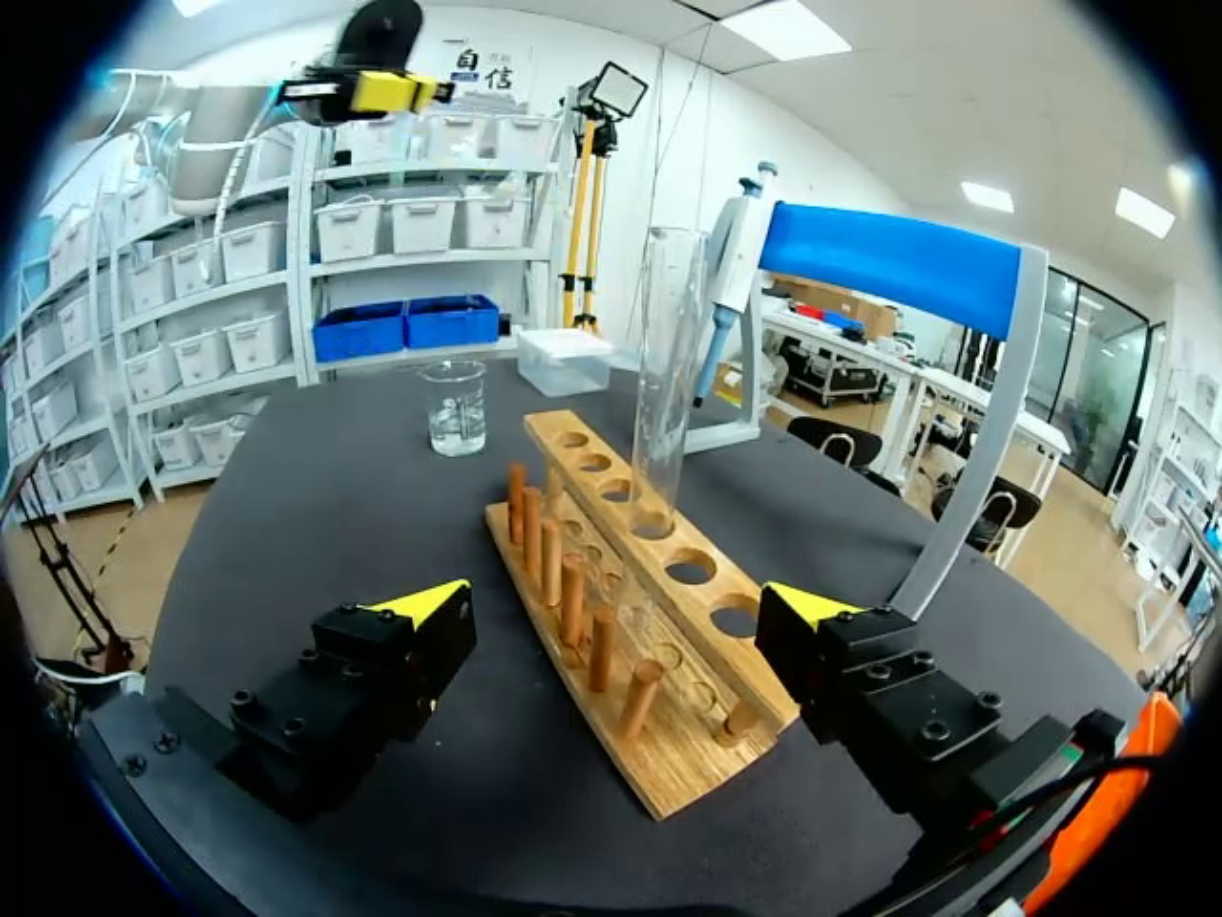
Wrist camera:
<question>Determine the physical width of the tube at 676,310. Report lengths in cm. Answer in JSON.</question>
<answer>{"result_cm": 2.1}</answer>
